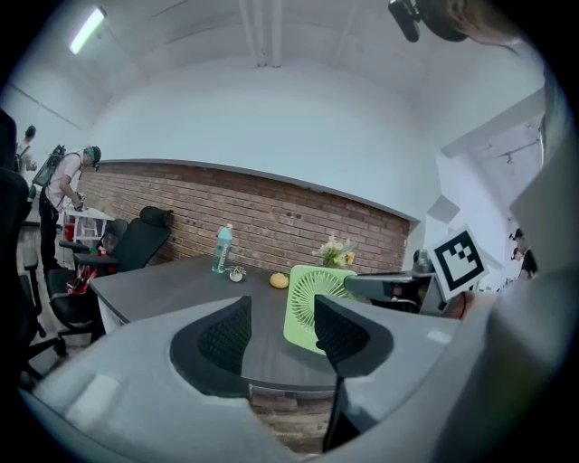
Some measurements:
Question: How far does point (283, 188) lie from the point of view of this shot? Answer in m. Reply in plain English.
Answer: Point (283, 188) has a depth from the camera of 1.032 m.

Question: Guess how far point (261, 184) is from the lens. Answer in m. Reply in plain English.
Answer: Point (261, 184) is at a depth of 1.026 m.

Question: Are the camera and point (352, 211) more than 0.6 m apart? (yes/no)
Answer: Yes

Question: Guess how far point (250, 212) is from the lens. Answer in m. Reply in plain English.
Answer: In this image, the depth of point (250, 212) is roughly 1.014 m.

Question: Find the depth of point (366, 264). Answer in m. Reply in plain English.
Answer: The depth at point (366, 264) is 1.039 m.

